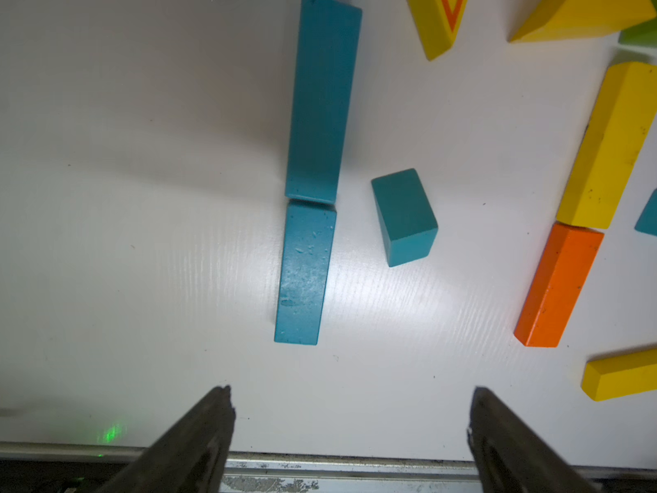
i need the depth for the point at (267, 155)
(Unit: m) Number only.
0.163

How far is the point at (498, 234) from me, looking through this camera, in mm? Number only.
183

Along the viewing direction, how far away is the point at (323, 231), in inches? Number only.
6.5

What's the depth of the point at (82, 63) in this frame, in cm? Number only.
14.8

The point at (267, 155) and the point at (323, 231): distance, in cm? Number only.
5.2

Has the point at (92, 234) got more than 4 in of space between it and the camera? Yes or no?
yes

